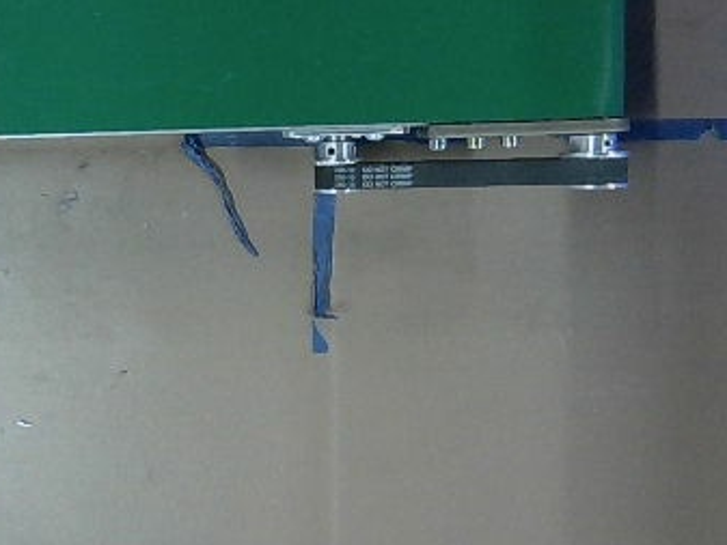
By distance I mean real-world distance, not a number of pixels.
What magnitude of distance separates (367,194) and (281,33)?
0.346ft

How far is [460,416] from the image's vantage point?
1.590ft

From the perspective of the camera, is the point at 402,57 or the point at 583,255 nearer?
the point at 402,57

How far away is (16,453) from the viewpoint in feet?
1.51

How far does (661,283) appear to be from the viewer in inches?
19.19

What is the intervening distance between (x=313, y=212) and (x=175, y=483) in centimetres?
14.4

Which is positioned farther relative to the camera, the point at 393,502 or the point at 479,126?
the point at 393,502

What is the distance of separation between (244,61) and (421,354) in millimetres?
170

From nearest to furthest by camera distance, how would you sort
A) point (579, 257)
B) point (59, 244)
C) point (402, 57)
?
point (402, 57) → point (59, 244) → point (579, 257)

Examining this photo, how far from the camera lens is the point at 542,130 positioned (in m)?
0.40

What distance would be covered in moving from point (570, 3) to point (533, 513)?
0.792 feet

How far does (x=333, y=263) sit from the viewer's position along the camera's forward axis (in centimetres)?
46.7

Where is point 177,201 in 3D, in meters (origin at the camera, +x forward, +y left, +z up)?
(0.455, 0.085, 0.033)

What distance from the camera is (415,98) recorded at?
0.39m

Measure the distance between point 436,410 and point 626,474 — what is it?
97 millimetres

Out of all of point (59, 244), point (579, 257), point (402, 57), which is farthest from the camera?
point (579, 257)

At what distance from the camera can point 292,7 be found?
1.251 ft

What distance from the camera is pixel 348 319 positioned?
1.548ft

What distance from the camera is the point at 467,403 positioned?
1.589 ft

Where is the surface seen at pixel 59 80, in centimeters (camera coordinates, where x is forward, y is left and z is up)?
(37.4, 11.6, 7.4)

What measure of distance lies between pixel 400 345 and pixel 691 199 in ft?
0.49

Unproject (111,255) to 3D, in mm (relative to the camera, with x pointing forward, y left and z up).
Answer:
(454, 116, 8)
